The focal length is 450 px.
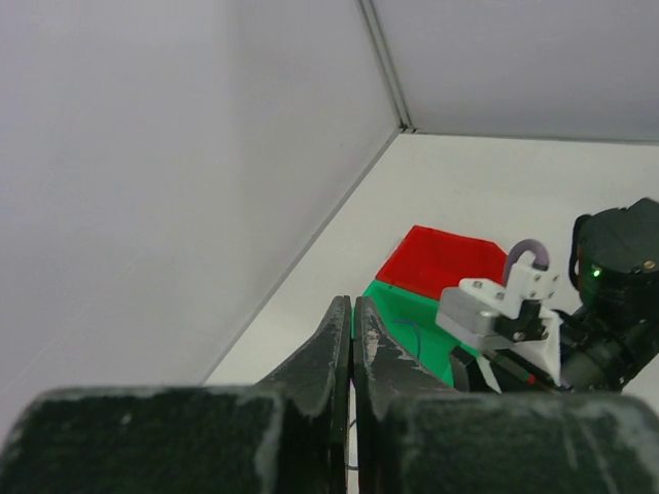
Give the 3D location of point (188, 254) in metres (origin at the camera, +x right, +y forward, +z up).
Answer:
(-0.229, 0.745, -0.013)

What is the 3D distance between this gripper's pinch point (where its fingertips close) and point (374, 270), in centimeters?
65.5

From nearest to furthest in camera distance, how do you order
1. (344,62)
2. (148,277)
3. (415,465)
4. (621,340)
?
1. (415,465)
2. (621,340)
3. (148,277)
4. (344,62)

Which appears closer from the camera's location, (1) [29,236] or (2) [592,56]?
(1) [29,236]

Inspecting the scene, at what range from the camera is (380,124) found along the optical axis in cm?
107.0

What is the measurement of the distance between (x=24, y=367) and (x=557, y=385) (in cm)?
63.2

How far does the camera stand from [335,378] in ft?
0.27

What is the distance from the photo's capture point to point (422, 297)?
0.61 meters

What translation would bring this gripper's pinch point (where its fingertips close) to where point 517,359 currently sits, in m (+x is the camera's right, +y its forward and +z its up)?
(0.110, 0.122, -0.052)

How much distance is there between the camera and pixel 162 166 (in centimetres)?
68.4

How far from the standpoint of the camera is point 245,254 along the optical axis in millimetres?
834

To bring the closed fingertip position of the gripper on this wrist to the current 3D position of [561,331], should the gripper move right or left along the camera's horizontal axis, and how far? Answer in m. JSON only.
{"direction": "right", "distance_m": 0.154}

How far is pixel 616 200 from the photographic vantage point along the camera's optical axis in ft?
2.25

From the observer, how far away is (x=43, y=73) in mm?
552

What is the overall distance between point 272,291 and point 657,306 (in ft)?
2.33

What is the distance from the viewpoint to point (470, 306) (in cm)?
25.0

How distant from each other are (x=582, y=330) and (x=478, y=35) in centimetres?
74.5

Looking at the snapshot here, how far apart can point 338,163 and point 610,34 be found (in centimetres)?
55.4

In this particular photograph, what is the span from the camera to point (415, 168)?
957 millimetres

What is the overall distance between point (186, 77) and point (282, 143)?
0.710 ft

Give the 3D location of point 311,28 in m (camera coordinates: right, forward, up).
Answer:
(-0.033, 0.850, 0.417)

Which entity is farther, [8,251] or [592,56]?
[592,56]

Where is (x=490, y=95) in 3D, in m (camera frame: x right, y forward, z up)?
(0.347, 0.935, 0.327)

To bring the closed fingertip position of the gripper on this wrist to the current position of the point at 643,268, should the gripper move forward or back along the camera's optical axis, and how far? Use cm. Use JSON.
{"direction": "forward", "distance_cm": 8.9}

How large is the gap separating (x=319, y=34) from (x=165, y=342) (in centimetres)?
63.6

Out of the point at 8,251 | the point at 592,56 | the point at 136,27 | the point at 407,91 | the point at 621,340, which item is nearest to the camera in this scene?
the point at 621,340

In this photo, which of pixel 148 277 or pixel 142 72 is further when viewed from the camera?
pixel 148 277
